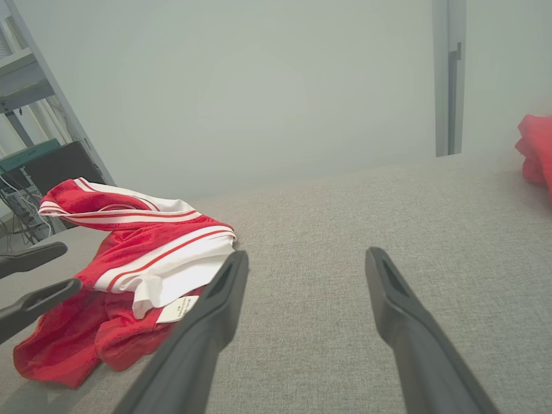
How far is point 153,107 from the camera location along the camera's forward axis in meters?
0.830

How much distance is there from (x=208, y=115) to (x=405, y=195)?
606mm

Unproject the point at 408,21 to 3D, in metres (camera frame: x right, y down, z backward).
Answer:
(0.280, -0.394, -0.624)

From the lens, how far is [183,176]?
912mm

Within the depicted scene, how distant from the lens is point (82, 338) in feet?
0.895

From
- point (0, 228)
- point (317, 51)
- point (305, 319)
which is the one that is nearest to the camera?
point (305, 319)

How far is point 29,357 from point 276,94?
0.675 m

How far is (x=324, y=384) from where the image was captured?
0.183 metres

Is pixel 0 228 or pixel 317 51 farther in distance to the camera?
pixel 0 228

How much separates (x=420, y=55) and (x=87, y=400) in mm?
796

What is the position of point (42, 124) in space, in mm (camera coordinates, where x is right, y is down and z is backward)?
(-2134, -748, -2908)

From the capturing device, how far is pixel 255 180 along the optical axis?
2.852 ft

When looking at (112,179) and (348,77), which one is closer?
(348,77)

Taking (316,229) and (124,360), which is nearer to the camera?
(124,360)

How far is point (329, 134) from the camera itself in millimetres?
766

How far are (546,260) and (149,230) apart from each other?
0.374 m

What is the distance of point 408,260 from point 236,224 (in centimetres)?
23.1

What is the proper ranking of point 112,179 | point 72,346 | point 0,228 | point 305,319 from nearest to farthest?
point 305,319, point 72,346, point 112,179, point 0,228

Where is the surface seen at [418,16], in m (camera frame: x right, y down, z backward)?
(0.299, -0.401, -0.616)

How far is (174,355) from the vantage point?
0.064m

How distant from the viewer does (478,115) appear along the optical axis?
67.3cm

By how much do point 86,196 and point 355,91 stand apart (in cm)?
60.1

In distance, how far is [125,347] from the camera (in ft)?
0.782
